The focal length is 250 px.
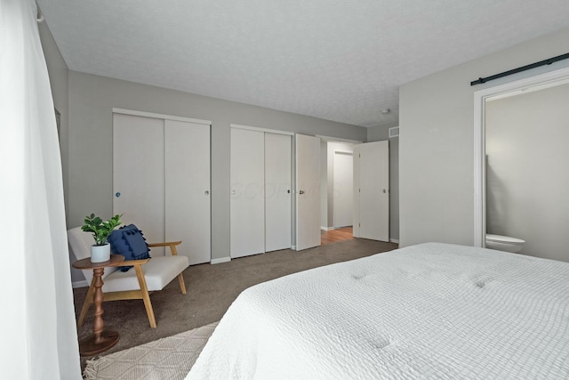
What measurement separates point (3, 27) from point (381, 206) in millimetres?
5313

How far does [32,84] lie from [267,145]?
3239 mm

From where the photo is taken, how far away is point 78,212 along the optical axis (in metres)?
2.83

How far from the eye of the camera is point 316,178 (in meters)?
4.73

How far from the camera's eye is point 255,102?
3.89 metres

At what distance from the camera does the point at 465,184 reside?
2.72 meters

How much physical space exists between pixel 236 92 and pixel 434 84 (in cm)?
251

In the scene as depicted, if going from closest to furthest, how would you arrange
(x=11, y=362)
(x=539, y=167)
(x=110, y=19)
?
(x=11, y=362)
(x=110, y=19)
(x=539, y=167)

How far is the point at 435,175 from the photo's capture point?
2973mm

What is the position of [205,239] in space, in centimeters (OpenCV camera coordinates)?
(-115, 73, 360)

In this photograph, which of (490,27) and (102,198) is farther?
(102,198)

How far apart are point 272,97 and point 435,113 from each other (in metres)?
2.16

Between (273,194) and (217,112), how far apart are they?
1602mm

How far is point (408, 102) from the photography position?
321cm

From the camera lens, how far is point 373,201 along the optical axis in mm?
5281

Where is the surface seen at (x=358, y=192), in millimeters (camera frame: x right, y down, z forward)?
(1694, 61, 5605)

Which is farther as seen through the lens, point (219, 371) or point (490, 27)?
point (490, 27)

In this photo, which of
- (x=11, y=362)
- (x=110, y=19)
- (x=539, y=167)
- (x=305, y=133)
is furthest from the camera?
(x=305, y=133)

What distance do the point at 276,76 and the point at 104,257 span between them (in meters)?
2.50

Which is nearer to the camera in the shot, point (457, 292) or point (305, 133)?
point (457, 292)

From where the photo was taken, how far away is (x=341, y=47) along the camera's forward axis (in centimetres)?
235

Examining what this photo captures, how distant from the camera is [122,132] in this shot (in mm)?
3105

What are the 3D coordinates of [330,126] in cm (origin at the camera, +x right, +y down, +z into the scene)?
(93, -129, 501)
